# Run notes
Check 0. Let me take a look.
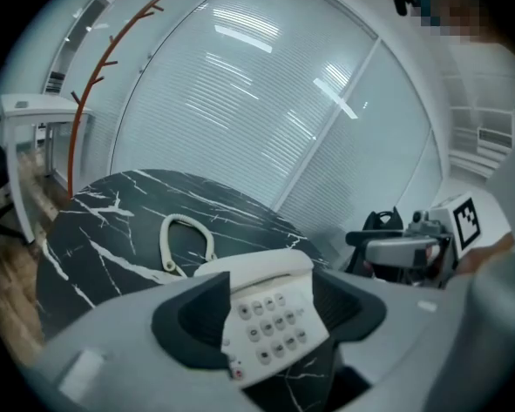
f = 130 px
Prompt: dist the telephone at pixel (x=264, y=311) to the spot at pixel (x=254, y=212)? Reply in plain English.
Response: As the crow flies, the telephone at pixel (x=264, y=311) to the spot at pixel (x=254, y=212) is 429 mm.

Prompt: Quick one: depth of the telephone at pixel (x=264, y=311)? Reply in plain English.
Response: The z-distance from the camera to the telephone at pixel (x=264, y=311) is 148 mm.

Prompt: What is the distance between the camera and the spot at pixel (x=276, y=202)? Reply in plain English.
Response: The distance from the camera to the spot at pixel (x=276, y=202) comes out to 798 mm.

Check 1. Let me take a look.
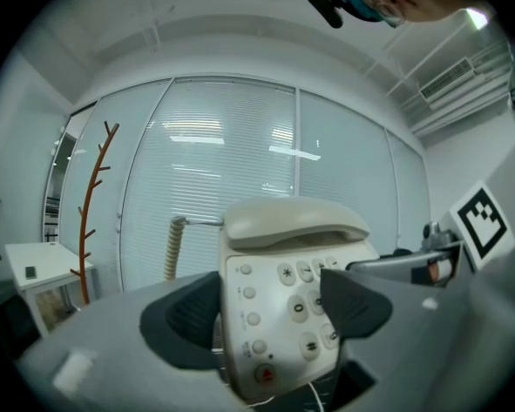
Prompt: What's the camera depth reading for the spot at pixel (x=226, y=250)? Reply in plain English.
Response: Judging by eye, the spot at pixel (x=226, y=250) is 99 mm from the camera.

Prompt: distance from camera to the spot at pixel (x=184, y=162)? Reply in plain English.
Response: Seen from the camera, the spot at pixel (x=184, y=162) lies at a depth of 741 mm.

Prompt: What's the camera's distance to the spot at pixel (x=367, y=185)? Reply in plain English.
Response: Along the camera's viewing axis, the spot at pixel (x=367, y=185) is 871 mm out.

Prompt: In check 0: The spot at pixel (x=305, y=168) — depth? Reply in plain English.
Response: The spot at pixel (x=305, y=168) appears at a camera distance of 732 mm.

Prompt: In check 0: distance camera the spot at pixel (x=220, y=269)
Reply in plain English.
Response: The range from the camera to the spot at pixel (x=220, y=269) is 165 mm.

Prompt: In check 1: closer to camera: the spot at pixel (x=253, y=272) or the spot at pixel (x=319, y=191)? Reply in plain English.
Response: Weighing the spot at pixel (x=253, y=272) against the spot at pixel (x=319, y=191) for camera distance, the nearer is the spot at pixel (x=253, y=272).

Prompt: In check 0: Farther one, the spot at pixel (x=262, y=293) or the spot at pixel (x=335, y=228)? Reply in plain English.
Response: Comparing how far the spot at pixel (x=262, y=293) and the spot at pixel (x=335, y=228) are from the camera, the farther is the spot at pixel (x=335, y=228).

